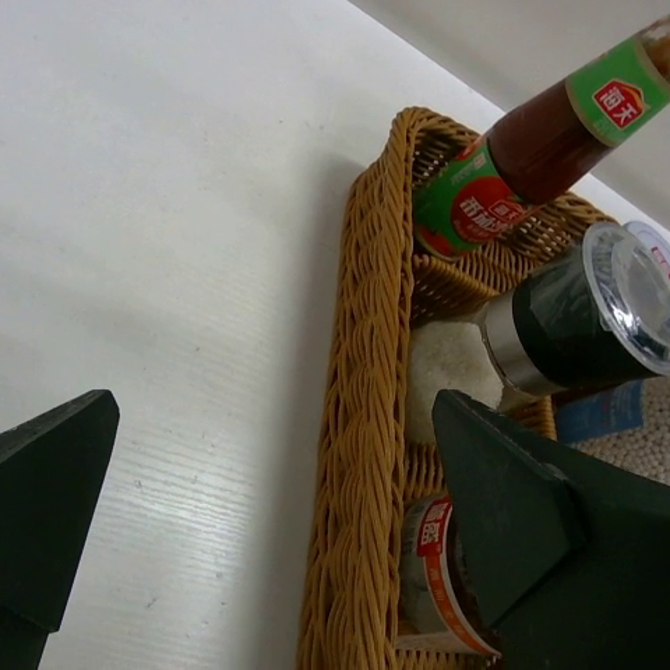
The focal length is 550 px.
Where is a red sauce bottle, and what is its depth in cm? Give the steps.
Pixel: (549, 140)
Edges: (553, 85), (607, 153)
Size in the image = √((607 − 553)² + (153 − 85)²) = 87 px
True size ≈ 4.2 cm
Distance = focal length × true size ÷ size in the image = 550 × 4.2 ÷ 87 = 26.6 cm
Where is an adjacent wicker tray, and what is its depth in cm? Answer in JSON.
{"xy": [394, 289], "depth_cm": 25.4}
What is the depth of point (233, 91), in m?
0.346
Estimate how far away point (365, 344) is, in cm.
26.1
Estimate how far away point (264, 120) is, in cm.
35.0
